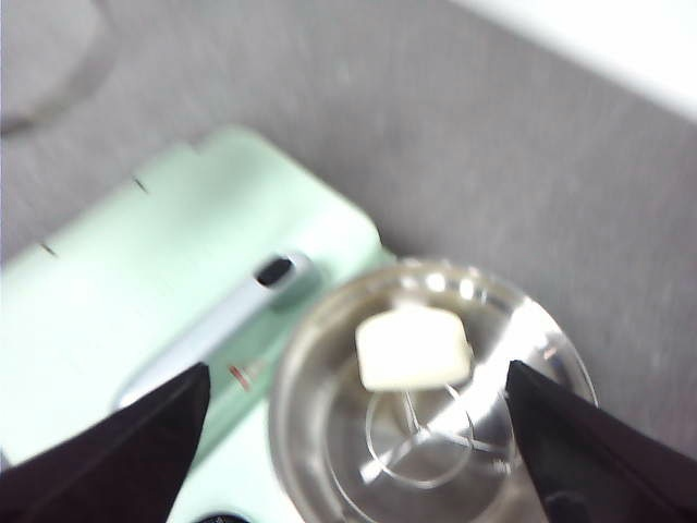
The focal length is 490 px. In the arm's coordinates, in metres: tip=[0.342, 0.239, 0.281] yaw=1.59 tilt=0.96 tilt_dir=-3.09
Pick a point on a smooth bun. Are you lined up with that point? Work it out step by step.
Smooth bun: pixel (414, 347)
Where the gripper would land, going straight down: (369, 486)
Gap right in the image ~ 0.024 m
Gap up in the image ~ 0.062 m
Image right, in the arm's axes = (cos(yaw), sin(yaw)) = (cos(1.59), sin(1.59)) = (-0.019, 1.000)
Image up, in the arm's axes = (-sin(yaw), cos(yaw)) = (-1.000, -0.019)
Move = gap right * image right + gap up * image up = 0.024 * (-0.019, 1.000) + 0.062 * (-1.000, -0.019) = (-0.062, 0.023) m
Goal = tip + move = (0.342, 0.239) + (-0.062, 0.023) = (0.280, 0.262) m
Length of the move = sqrt((-0.062)**2 + 0.023**2) = 0.066 m
Lined up (within 0.02 m)? 0.066 >= 0.02, so no
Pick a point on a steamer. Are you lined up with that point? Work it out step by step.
Steamer: pixel (436, 414)
Where the gripper would land, going straight down: (369, 486)
Gap right in the image ~ 0.038 m
Gap up in the image ~ 0.038 m
Image right, in the arm's axes = (cos(yaw), sin(yaw)) = (cos(1.59), sin(1.59)) = (-0.019, 1.000)
Image up, in the arm's axes = (-sin(yaw), cos(yaw)) = (-1.000, -0.019)
Move = gap right * image right + gap up * image up = 0.038 * (-0.019, 1.000) + 0.038 * (-1.000, -0.019) = (-0.039, 0.037) m
Goal = tip + move = (0.342, 0.239) + (-0.039, 0.037) = (0.303, 0.276) m
Length of the move = sqrt((-0.039)**2 + 0.037**2) = 0.054 m
Lined up (within 0.02 m)? 0.054 >= 0.02, so no
